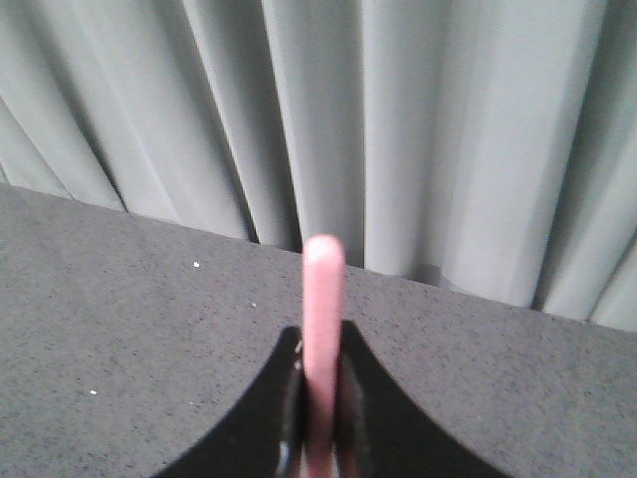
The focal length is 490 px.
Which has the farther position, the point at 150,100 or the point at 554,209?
the point at 150,100

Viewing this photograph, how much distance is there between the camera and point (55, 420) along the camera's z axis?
1.558 ft

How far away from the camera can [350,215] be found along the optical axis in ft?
1.95

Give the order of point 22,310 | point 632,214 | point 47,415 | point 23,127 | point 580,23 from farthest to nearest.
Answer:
point 23,127 → point 22,310 → point 47,415 → point 632,214 → point 580,23

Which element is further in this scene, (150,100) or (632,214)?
(150,100)

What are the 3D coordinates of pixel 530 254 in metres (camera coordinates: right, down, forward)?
(0.209, 0.026, 0.481)

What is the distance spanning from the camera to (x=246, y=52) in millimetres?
476

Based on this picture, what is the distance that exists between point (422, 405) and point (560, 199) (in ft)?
0.76

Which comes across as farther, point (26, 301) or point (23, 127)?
point (23, 127)

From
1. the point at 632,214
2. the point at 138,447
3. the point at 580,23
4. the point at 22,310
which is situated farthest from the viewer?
the point at 22,310

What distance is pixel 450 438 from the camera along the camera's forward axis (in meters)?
0.07

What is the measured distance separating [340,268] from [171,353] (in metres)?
0.48

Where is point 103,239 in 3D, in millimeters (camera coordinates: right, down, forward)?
(-287, 16, 667)

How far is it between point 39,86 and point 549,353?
2.075ft

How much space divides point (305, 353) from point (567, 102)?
35.9 cm

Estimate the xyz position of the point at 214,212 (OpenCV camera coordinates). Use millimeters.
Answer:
(-129, -19, 626)

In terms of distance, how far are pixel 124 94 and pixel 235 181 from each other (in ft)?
0.52

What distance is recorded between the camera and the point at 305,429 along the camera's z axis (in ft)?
0.32

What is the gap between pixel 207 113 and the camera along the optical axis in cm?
54.5

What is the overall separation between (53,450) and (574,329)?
515mm

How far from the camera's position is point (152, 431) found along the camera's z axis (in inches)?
18.06

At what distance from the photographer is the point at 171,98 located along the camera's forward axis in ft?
1.72

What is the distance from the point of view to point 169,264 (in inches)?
24.42
